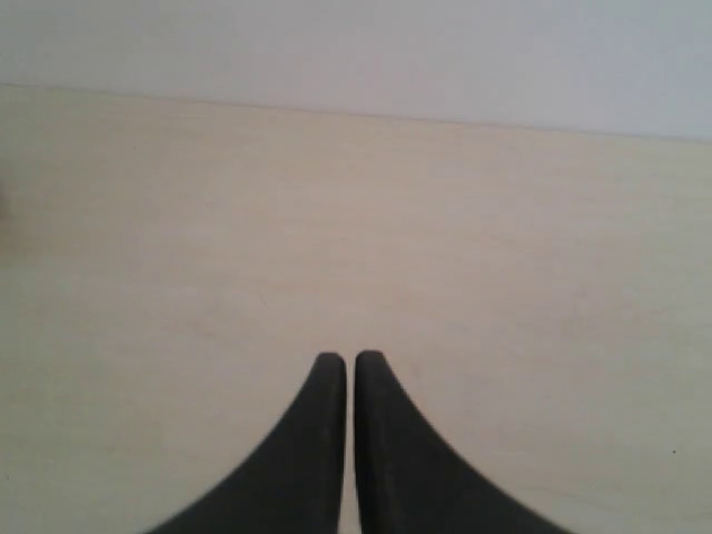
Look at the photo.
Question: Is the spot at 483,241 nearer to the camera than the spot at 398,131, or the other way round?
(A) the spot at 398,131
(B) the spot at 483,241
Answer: B

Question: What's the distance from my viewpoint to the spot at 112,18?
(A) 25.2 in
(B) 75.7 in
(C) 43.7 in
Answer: A

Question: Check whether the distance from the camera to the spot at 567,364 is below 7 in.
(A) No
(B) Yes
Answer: A

